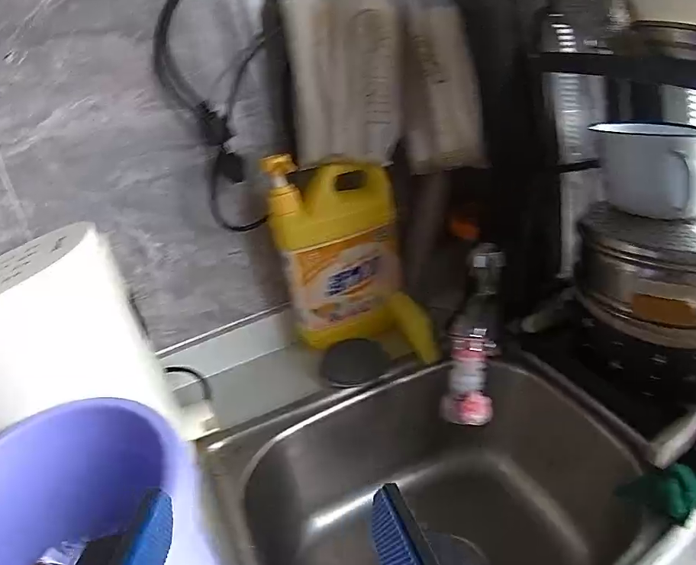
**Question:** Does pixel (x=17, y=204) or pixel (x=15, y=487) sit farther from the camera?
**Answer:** pixel (x=17, y=204)

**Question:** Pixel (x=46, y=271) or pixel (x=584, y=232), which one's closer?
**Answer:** pixel (x=46, y=271)

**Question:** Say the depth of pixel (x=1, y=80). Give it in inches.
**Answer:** 14.7

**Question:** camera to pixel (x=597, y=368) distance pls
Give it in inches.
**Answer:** 16.9

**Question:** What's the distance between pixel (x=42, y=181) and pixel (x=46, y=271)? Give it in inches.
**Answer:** 8.9

